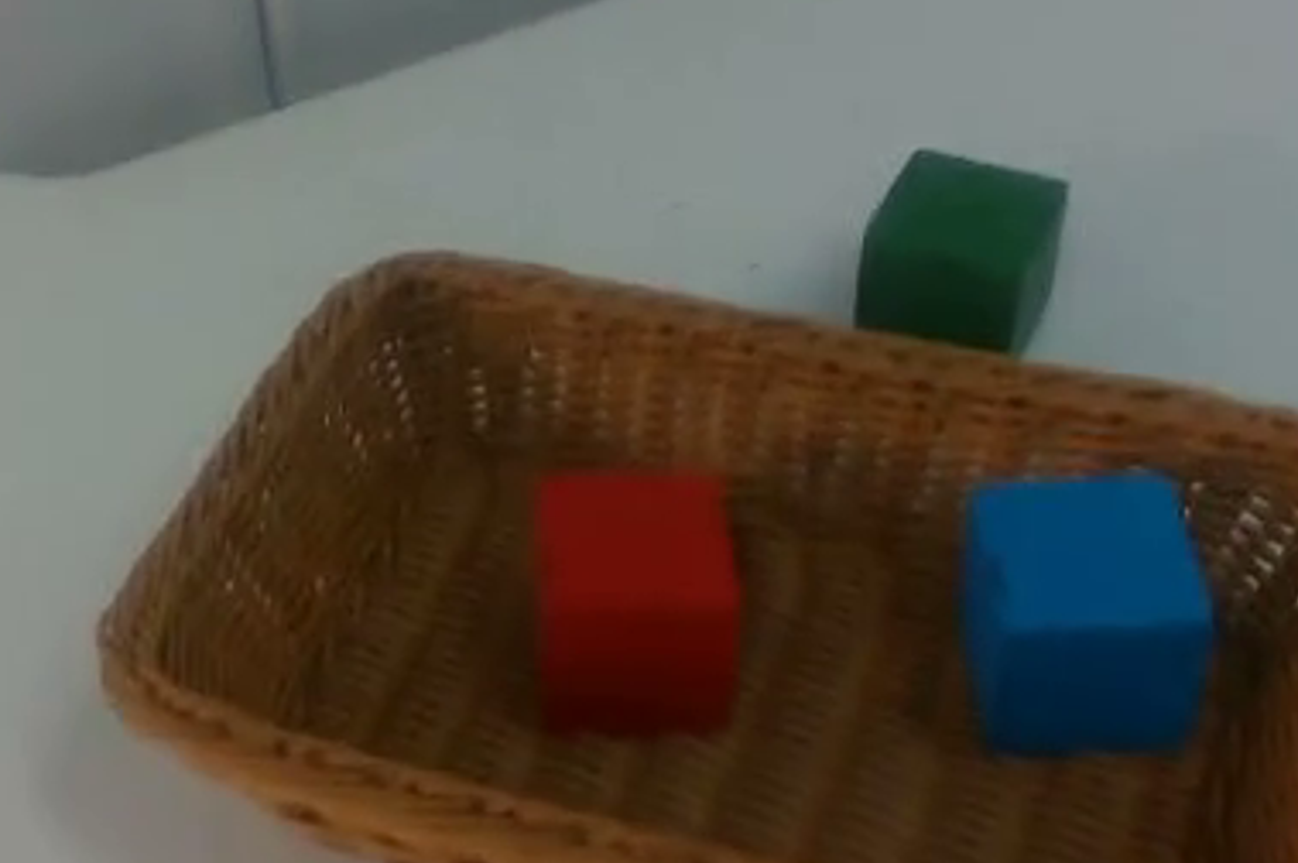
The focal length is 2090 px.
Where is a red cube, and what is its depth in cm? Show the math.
Location: (635, 570)
Edges: (637, 474), (637, 734)
Span in the image = 734 - 474 = 260 px
True span ~ 6.7 cm
Distance from the camera = focal length * true span / span in the image = 2090 * 6.7 / 260 = 53.9 cm
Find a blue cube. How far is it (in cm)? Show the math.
Location: (1083, 611)
Edges: (1080, 479), (1094, 749)
Span in the image = sqrt((1094 - 1080)**2 + (749 - 479)**2) = 270 px
True span ~ 6.7 cm
Distance from the camera = focal length * true span / span in the image = 2090 * 6.7 / 270 = 51.9 cm
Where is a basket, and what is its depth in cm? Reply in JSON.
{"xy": [323, 621], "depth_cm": 57.5}
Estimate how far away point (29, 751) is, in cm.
57.2
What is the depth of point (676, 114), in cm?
76.8
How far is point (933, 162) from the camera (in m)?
0.650
